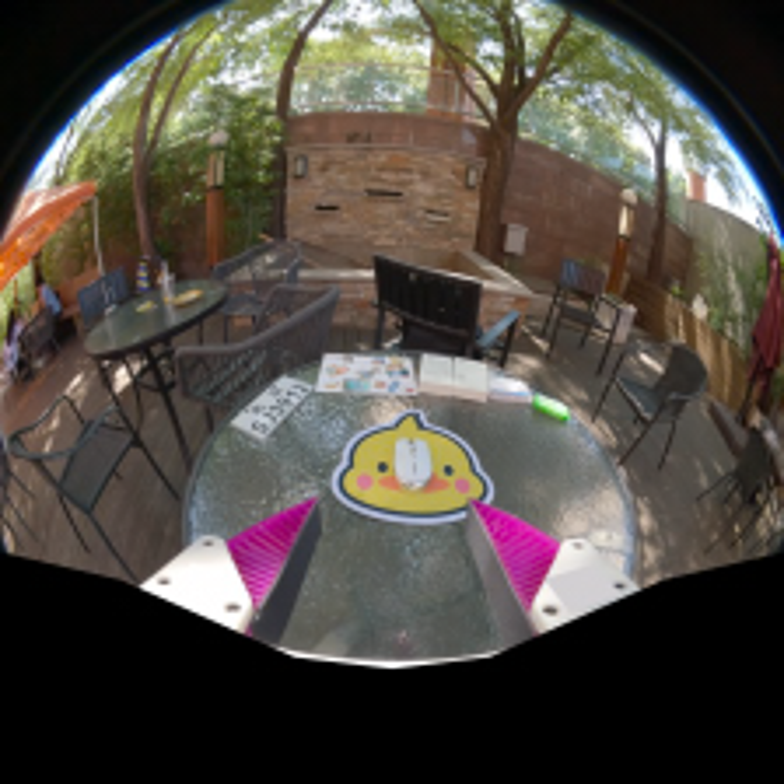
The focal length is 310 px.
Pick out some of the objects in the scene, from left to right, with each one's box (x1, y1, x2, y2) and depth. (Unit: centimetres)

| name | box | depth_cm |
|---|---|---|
| black chair | [175, 284, 340, 420] | 106.0 |
| round glass table | [182, 392, 637, 662] | 30.8 |
| wooden lamp post | [206, 130, 228, 266] | 213.9 |
| black chair | [210, 242, 301, 343] | 213.9 |
| colorful sticker sheet | [315, 354, 416, 396] | 66.7 |
| yellow duck mouse pad | [332, 410, 494, 525] | 43.7 |
| black chair | [374, 256, 522, 368] | 113.5 |
| white computer mouse | [396, 438, 434, 490] | 44.3 |
| open book | [420, 354, 490, 402] | 64.7 |
| green object | [532, 392, 570, 420] | 60.3 |
| black chair | [542, 259, 612, 371] | 356.6 |

